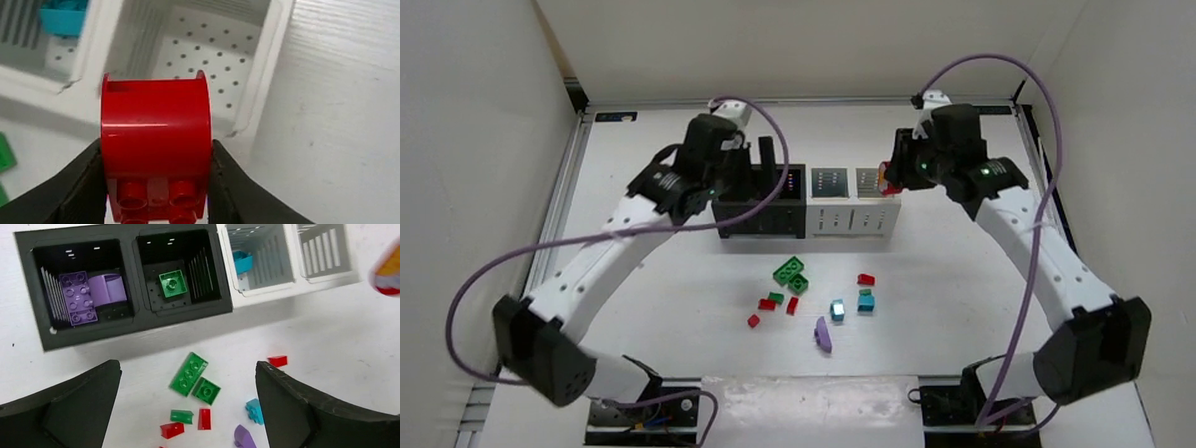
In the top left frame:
Tell me the distance from the viewpoint to the round-topped red brick at pixel (155,123).
[A] 13 cm
[B] 4 cm
[C] 7 cm
A
Width of the round-topped red brick at pixel (155,123) please.
[A] 3 cm
[B] 2 cm
[C] 1 cm
A
